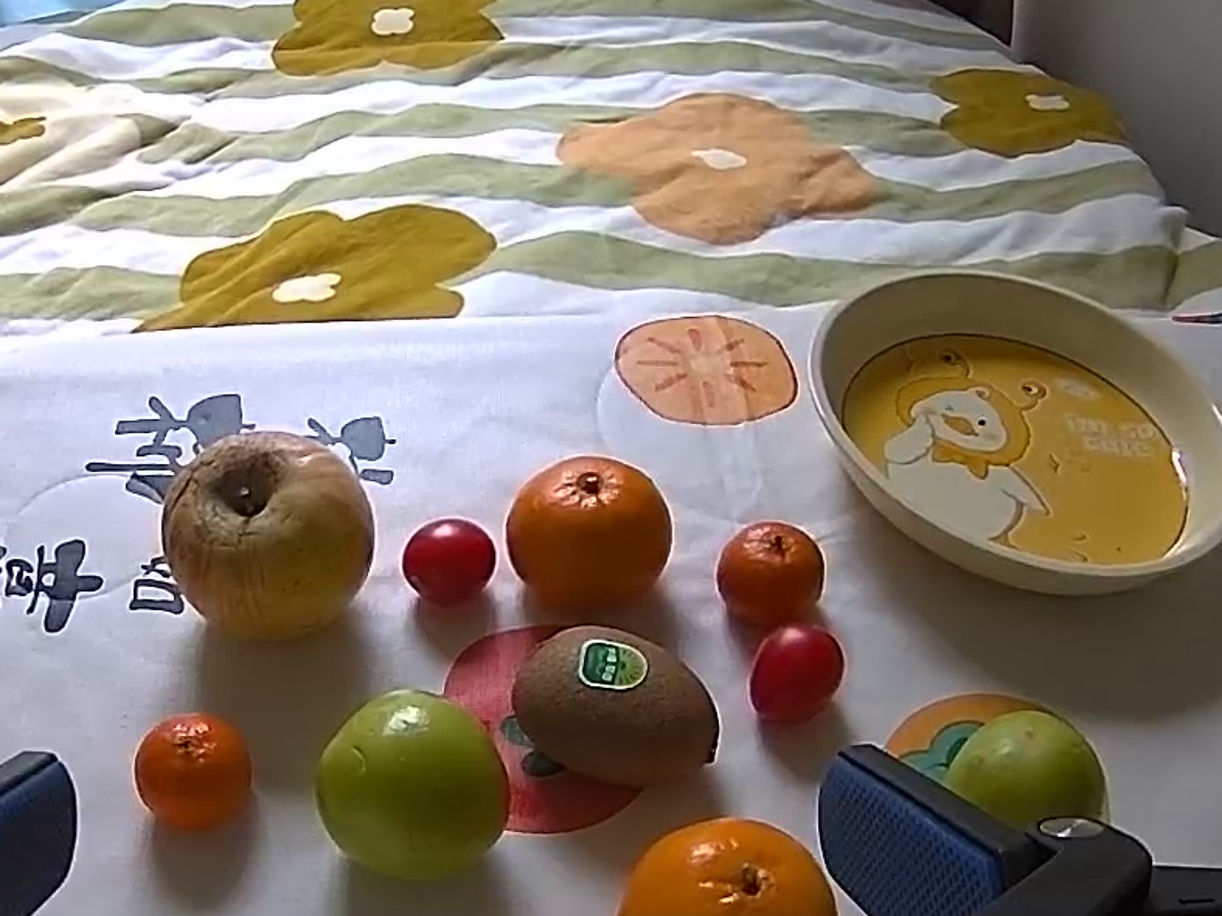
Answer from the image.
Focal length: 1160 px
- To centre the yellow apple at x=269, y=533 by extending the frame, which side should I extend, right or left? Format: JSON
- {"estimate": "left"}
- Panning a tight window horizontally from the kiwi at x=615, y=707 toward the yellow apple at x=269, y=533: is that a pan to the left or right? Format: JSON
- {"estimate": "left"}
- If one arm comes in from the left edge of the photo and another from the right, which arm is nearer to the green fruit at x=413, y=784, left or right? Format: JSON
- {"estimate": "left"}
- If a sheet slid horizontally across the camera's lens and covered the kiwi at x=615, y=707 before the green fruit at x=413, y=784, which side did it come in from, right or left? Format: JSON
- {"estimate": "right"}
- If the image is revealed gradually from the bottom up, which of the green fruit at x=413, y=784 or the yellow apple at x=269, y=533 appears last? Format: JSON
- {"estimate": "the yellow apple"}
